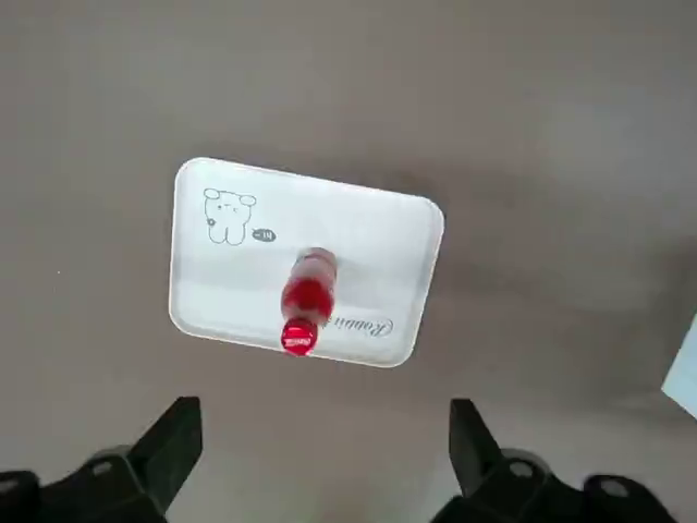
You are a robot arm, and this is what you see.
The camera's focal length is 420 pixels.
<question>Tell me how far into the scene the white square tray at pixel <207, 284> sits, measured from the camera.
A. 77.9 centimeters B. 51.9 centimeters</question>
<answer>B. 51.9 centimeters</answer>
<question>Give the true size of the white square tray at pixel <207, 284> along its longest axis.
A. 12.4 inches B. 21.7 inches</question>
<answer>A. 12.4 inches</answer>
